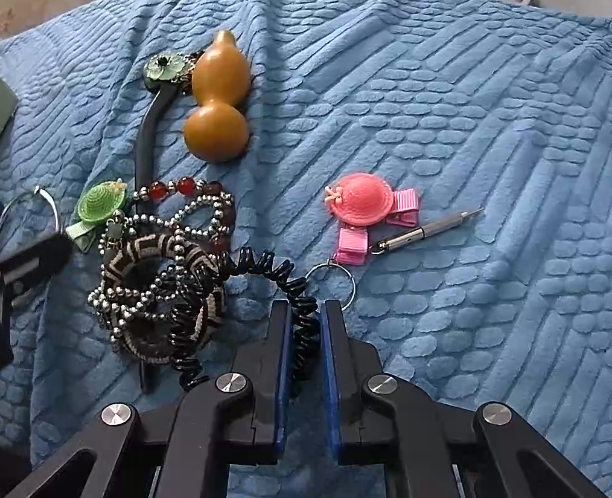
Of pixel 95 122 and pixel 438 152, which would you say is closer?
pixel 438 152

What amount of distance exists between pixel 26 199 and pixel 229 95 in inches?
5.23

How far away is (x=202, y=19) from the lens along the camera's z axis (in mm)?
199

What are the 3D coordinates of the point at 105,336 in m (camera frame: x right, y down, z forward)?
(-0.081, 0.038, 0.133)

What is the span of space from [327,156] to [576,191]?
12.3 cm

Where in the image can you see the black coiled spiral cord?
(299, 296)

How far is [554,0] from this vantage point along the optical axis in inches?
14.15

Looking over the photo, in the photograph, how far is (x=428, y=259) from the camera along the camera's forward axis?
137 mm

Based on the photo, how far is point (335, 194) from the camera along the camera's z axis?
5.52 inches

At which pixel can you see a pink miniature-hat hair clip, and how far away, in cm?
[363, 202], 13.6 cm

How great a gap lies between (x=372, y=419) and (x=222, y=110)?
0.13 meters

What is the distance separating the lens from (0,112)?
19.1cm

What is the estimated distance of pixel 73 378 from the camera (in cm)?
12.8

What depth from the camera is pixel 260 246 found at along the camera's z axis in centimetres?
14.3

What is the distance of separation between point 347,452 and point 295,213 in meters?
0.10

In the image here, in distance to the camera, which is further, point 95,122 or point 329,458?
point 95,122

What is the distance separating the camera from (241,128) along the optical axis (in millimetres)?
147

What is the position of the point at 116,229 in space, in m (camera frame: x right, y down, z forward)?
(-0.079, -0.007, 0.140)
